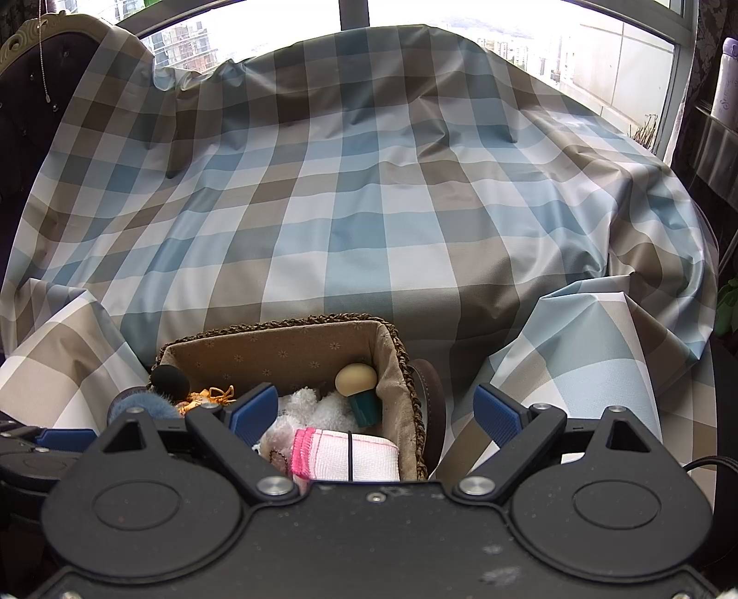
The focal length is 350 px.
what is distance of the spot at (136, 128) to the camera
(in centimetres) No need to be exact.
53 cm
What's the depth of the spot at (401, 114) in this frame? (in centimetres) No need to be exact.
56 cm
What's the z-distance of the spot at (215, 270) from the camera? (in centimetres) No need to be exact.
36 cm
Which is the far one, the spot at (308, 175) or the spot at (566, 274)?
the spot at (308, 175)
